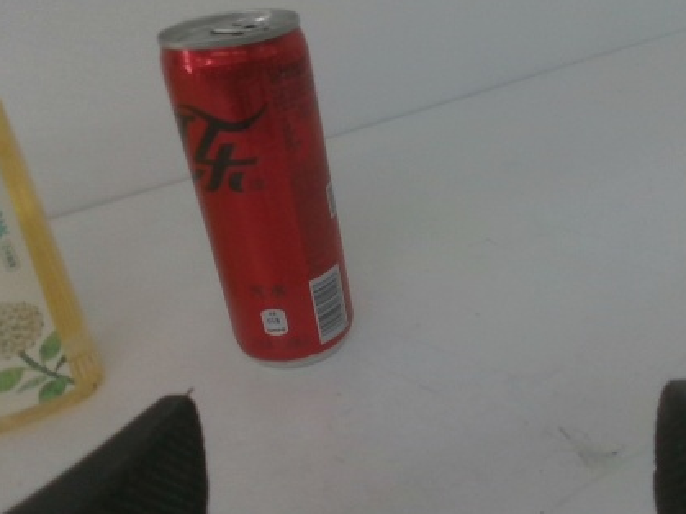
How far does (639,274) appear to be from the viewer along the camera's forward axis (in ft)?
1.201

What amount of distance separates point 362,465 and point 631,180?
272mm

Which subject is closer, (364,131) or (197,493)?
(197,493)

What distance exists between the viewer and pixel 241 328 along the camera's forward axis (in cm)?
33.9

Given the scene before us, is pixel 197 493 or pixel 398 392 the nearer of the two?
pixel 197 493

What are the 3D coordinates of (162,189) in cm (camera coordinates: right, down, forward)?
(-12.8, -4.9, 54.4)

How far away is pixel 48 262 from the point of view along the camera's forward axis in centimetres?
31.1

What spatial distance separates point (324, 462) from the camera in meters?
0.292

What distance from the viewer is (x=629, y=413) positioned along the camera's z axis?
0.941ft

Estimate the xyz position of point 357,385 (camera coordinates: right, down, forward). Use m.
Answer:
(0.007, 0.057, 0.329)

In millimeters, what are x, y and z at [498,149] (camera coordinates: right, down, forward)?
(111, -77, 523)

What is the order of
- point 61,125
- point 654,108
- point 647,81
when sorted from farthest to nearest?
point 647,81 → point 654,108 → point 61,125

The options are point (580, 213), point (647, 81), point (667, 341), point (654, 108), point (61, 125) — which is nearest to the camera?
point (667, 341)

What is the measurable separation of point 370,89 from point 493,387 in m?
0.324

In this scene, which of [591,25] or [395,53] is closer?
[395,53]

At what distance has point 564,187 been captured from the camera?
18.09 inches

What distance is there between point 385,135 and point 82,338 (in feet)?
1.009

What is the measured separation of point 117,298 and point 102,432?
0.110 metres

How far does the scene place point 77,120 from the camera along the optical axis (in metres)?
0.499

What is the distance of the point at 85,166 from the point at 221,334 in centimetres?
20.0

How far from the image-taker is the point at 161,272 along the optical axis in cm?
44.3

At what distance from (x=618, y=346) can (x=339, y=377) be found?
0.125 m

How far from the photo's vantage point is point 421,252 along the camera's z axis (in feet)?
1.365
